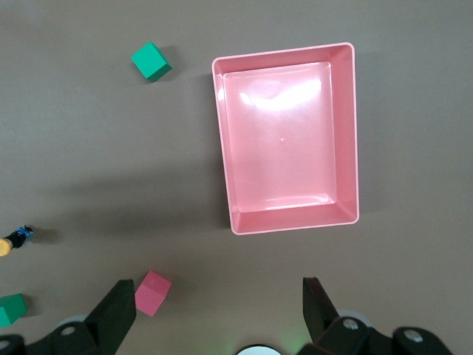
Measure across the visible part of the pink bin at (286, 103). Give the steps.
Physical size: about 32.3 cm
Edges: (282, 51), (303, 228)
Size in the image = sqrt((303 - 282)^2 + (228 - 51)^2) = 178 px
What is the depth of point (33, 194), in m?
0.641
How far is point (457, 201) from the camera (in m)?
0.623
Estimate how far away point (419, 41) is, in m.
0.557
